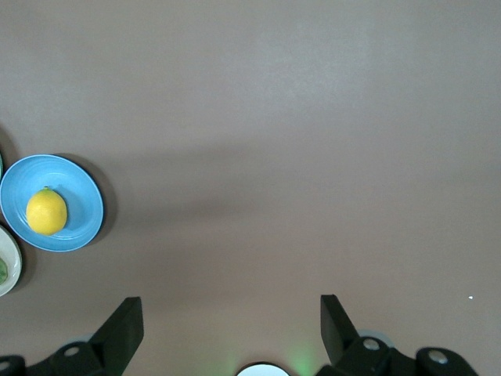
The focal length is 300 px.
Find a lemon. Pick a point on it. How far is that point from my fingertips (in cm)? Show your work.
Where the fingertips would meet: at (232, 299), depth ≈ 16.4 cm
Lemon: at (46, 212), depth ≈ 55.0 cm
Ahead = object depth − fingertip depth = 55.0 − 16.4 = 38.6 cm
Right of the fingertips ≈ -36.6 cm
Down from the fingertips ≈ -1.7 cm
Straight-line distance = √(ahead² + right² + down²) = √(38.6² + (-36.6)² + (-1.7)²) = 53.2 cm
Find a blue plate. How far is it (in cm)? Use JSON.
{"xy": [79, 197], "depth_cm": 59.2}
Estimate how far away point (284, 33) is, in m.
0.527
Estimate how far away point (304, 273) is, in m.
0.646
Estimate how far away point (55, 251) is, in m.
0.634
